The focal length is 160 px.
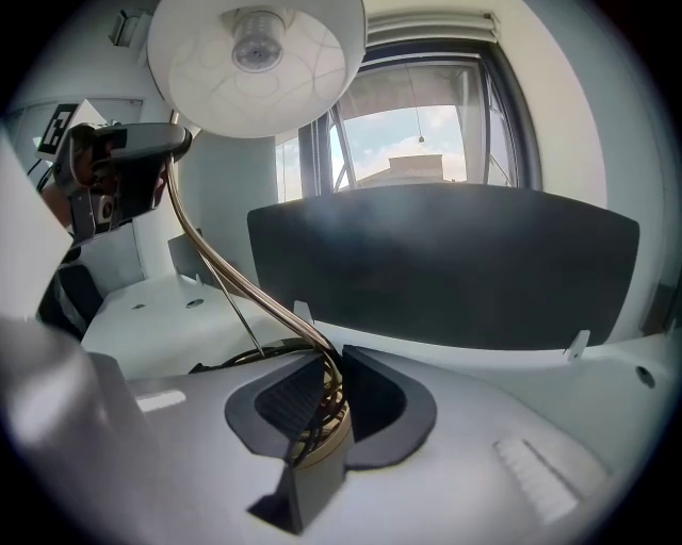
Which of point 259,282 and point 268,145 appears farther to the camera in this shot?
point 268,145

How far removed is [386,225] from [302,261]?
160 mm

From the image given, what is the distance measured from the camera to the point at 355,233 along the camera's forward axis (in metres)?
0.224

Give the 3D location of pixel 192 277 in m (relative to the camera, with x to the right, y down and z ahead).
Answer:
(-0.768, 0.036, 0.668)

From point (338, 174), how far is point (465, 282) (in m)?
0.590

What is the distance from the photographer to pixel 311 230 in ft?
0.839

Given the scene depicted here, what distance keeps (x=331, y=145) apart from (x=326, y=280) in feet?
1.856

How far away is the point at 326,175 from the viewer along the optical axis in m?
0.551

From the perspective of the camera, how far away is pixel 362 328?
0.272m

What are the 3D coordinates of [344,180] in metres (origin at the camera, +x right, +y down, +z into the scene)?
(0.021, -0.366, 0.603)

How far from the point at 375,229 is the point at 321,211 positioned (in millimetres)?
89

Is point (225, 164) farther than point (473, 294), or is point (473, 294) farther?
point (225, 164)

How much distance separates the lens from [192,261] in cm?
60.3

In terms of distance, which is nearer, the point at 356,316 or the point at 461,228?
the point at 461,228

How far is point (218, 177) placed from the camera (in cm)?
62.5

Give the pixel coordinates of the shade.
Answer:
[256,48]

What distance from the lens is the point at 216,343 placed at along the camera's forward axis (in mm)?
275

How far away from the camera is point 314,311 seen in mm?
312
